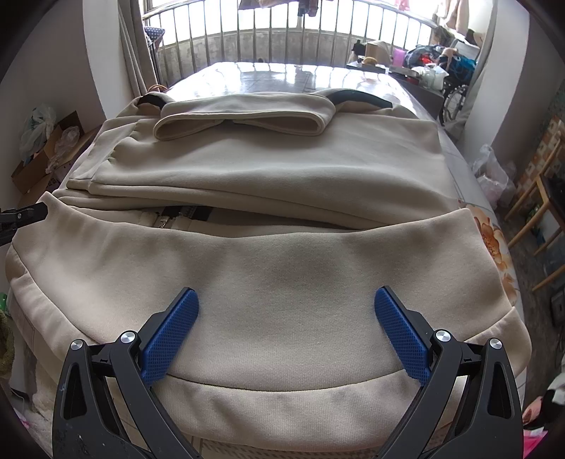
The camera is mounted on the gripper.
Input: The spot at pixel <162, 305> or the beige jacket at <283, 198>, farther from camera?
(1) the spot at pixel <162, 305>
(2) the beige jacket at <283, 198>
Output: 2
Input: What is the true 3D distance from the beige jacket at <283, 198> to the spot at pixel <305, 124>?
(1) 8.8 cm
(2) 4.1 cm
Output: 1
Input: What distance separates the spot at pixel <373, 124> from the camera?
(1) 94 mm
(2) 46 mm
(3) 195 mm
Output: 3
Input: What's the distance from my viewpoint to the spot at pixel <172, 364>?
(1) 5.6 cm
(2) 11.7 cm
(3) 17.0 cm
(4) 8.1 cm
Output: 4
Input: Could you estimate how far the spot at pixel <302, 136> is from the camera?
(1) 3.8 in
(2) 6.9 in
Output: 2
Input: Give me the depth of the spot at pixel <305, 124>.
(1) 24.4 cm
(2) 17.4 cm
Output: 2
